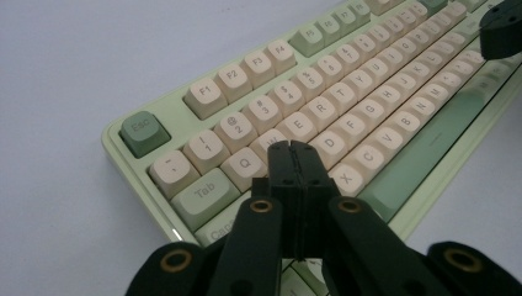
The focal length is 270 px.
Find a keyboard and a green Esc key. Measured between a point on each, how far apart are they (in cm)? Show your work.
Keyboard: at (374, 85), depth ≈ 17.4 cm
Green Esc key: at (144, 132), depth ≈ 12.9 cm
Gap in the image plane ≈ 13.5 cm
Depth gap = 17.4 - 12.9 = 4.5 cm
Distance = √(gap in the image plane² + depth gap²) = √(13.5² + 4.5²) = 14.2 cm
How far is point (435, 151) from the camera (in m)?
0.15
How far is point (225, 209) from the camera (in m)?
0.12
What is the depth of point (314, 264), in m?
0.10
